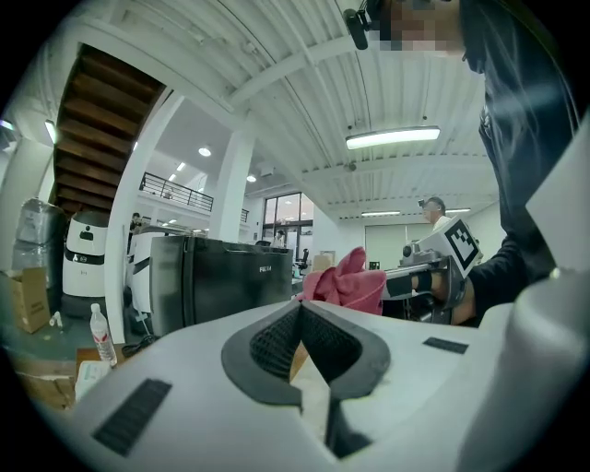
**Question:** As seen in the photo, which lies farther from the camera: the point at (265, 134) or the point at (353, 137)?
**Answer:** The point at (265, 134).

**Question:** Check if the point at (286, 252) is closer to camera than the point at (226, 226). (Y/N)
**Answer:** Y.

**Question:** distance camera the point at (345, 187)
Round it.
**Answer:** 3.4m.

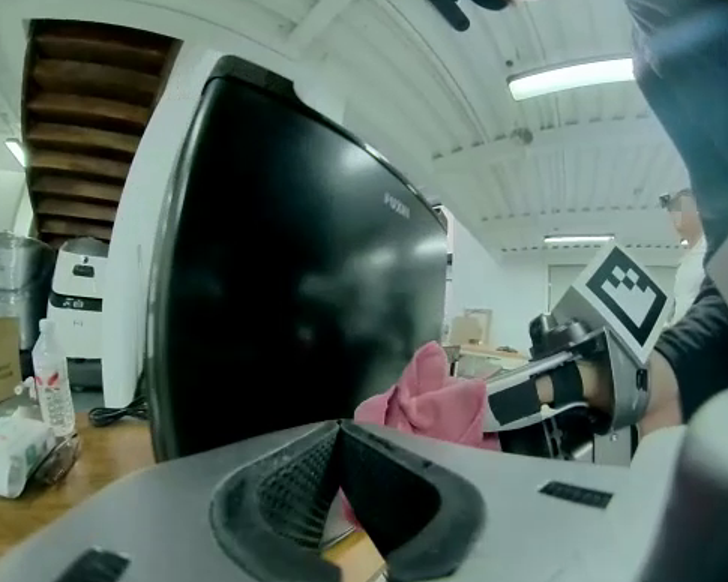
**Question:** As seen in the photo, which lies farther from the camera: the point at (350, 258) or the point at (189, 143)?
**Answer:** The point at (350, 258).

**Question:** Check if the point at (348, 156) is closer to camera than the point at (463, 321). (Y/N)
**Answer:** Y.

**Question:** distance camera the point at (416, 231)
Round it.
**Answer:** 0.3m.

